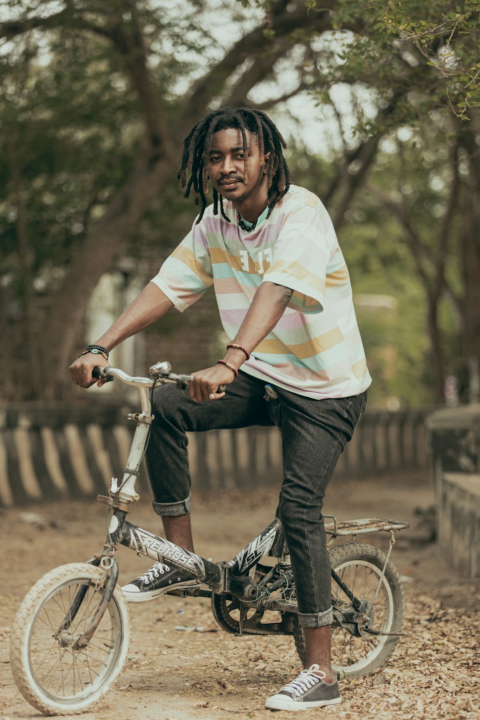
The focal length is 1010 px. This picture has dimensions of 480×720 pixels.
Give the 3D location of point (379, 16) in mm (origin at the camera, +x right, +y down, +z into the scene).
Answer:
(678, -1663, 4905)

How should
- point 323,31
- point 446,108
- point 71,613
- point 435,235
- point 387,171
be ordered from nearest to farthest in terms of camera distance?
point 71,613, point 446,108, point 323,31, point 387,171, point 435,235

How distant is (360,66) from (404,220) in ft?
46.4

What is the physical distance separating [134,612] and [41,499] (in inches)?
159

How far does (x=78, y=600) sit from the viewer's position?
3679 mm

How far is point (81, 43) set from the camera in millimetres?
10870

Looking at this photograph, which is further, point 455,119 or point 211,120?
point 455,119

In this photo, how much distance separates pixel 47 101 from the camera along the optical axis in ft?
36.8

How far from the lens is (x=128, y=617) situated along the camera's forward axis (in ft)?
12.6

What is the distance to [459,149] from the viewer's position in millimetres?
13565

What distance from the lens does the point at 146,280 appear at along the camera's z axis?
1527 cm

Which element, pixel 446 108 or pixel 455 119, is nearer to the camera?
pixel 446 108

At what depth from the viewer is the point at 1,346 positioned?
12389mm

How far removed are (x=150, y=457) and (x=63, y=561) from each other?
358 cm

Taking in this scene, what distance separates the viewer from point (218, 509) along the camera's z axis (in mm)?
10473

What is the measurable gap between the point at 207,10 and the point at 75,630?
8.32 m

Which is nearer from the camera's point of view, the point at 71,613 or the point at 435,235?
the point at 71,613

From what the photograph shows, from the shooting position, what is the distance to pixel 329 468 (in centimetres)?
395

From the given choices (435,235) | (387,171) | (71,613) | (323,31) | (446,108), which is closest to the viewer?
(71,613)

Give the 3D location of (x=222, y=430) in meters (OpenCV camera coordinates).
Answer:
(-0.21, 0.85, 12.14)

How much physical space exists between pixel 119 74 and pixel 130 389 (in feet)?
20.9

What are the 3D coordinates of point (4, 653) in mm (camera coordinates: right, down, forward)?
(-1108, 1380, 4768)

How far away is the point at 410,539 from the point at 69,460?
137 inches
